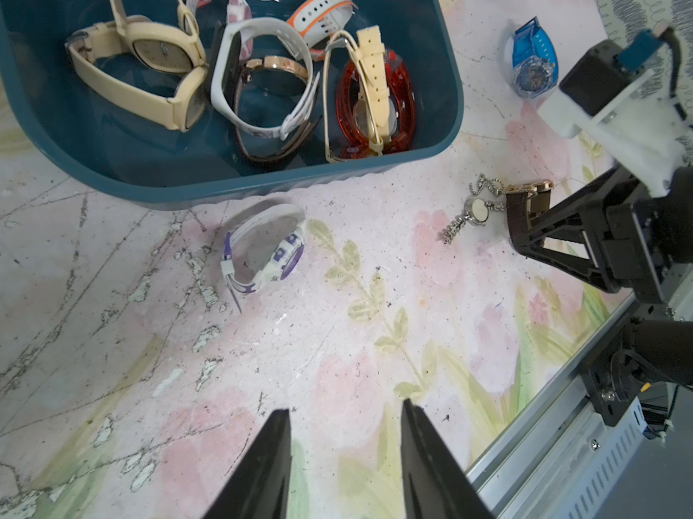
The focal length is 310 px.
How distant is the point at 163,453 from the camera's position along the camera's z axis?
18.0cm

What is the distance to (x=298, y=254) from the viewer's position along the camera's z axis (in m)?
0.212

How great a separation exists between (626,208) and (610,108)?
5.8 cm

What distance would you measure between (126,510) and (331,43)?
27.2 centimetres

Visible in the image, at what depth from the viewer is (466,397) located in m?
0.274

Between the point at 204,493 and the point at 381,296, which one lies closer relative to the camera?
the point at 204,493

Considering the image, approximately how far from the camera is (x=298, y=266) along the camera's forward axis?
22.4 cm

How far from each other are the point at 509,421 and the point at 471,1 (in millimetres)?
411

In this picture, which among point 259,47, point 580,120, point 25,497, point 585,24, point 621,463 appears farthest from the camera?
point 585,24

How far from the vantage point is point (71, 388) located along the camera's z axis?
166mm

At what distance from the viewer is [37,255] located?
0.166 meters

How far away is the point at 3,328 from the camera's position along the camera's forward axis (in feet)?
0.516

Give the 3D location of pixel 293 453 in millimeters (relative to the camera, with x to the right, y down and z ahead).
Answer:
(-35, 120, 209)

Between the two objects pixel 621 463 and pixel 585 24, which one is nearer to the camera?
pixel 621 463

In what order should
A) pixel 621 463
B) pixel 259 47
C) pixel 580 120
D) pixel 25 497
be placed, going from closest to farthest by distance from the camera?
pixel 25 497
pixel 580 120
pixel 259 47
pixel 621 463

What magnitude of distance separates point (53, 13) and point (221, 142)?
10.0 cm

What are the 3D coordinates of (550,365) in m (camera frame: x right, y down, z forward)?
(0.210, 0.102, 0.323)

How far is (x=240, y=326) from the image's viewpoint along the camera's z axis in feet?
0.670

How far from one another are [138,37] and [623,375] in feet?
1.633

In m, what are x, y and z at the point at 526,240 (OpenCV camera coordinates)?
(0.158, -0.016, 0.274)

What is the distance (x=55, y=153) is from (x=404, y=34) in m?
0.241

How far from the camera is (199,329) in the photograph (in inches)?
7.64

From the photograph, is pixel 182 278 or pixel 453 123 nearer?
pixel 182 278
